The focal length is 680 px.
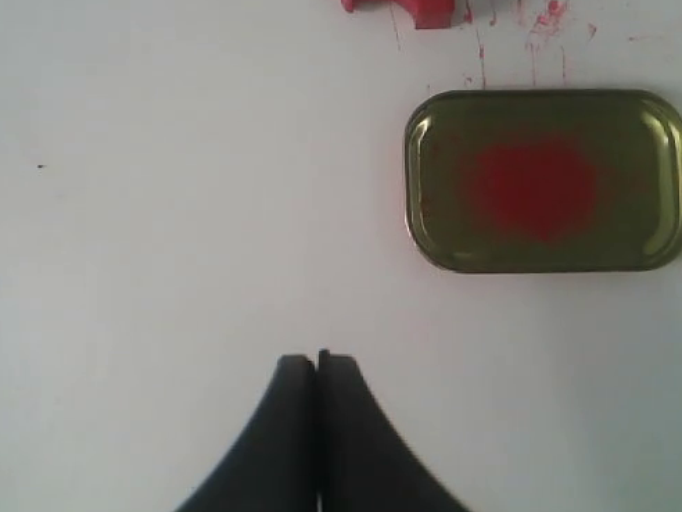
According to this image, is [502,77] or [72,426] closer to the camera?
[72,426]

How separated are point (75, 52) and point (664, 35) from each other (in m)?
0.283

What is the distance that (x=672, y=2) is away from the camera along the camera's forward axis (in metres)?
0.341

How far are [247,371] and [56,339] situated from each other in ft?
0.281

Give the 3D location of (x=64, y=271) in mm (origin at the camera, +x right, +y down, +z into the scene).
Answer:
(-124, 7, 302)

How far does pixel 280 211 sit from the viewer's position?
0.314 meters

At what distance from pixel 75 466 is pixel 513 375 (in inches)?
7.80

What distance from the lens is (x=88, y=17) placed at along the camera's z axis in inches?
12.31

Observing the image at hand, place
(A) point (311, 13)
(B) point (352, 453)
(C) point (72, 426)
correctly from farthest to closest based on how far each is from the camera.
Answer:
(A) point (311, 13) → (C) point (72, 426) → (B) point (352, 453)

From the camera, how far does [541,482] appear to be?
0.318m

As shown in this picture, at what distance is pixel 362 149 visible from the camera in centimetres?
32.1

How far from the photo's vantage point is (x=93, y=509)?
29.6cm

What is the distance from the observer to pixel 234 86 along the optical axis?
1.039 ft

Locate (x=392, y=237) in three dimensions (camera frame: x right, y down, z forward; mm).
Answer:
(24, -8, 319)

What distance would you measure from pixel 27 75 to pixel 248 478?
28.7 cm

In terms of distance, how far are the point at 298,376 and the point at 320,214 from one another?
0.701 ft

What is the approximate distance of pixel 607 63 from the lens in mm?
335

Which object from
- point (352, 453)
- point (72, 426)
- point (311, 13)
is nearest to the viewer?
point (352, 453)

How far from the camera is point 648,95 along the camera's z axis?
13.02 inches

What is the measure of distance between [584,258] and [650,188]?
0.156 feet

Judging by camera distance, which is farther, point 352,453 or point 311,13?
point 311,13

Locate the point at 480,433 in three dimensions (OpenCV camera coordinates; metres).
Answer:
(0.062, 0.080, 0.317)
